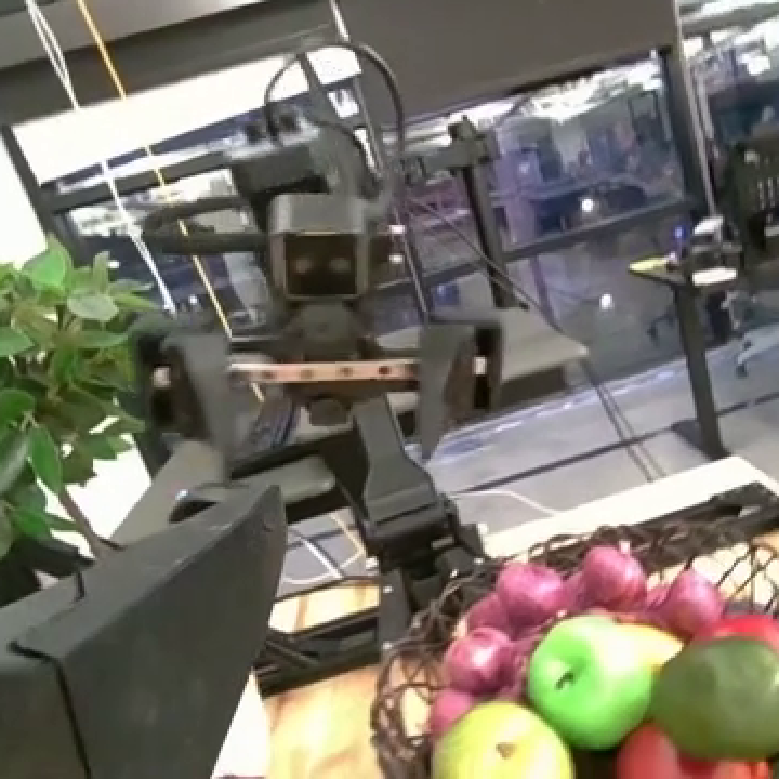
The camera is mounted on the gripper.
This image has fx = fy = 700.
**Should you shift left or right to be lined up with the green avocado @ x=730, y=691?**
right

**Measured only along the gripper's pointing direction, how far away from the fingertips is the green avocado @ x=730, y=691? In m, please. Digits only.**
0.180

